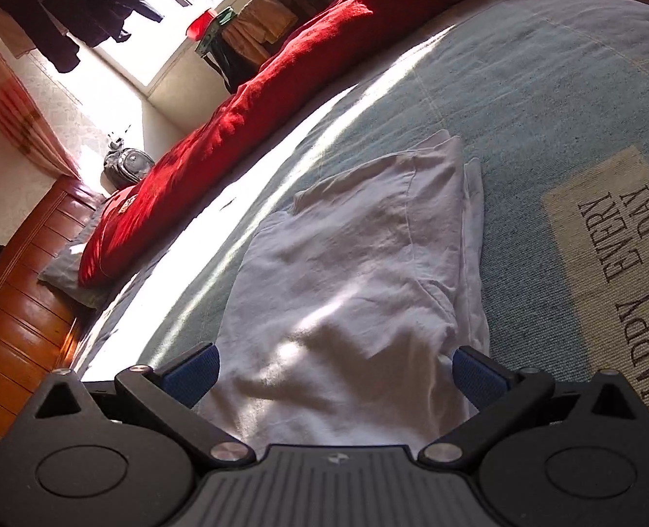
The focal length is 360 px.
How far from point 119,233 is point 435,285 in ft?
3.96

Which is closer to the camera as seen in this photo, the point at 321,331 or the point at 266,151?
the point at 321,331

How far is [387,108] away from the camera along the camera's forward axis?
0.41m

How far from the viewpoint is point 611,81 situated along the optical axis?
0.18 m

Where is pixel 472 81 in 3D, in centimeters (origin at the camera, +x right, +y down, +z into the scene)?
(15.1, -18.8, 31.7)

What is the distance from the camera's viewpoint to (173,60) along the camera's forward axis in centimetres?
213.3

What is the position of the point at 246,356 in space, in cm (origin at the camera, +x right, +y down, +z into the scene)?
(-5.6, 6.7, 25.2)

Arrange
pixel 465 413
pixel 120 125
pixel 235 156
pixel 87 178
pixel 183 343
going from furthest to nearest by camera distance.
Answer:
1. pixel 120 125
2. pixel 87 178
3. pixel 235 156
4. pixel 183 343
5. pixel 465 413

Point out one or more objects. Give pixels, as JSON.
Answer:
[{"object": "wooden headboard", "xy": [19, 289]}]

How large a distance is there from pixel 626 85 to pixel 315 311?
0.28m

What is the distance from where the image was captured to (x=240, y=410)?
0.755 ft

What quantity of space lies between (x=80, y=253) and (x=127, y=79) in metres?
1.73

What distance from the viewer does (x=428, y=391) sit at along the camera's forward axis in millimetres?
149

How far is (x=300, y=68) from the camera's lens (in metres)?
0.65

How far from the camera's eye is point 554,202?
0.581 ft

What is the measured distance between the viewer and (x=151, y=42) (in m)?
2.06

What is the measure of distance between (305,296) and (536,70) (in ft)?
0.94

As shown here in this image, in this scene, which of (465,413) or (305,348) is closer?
(465,413)
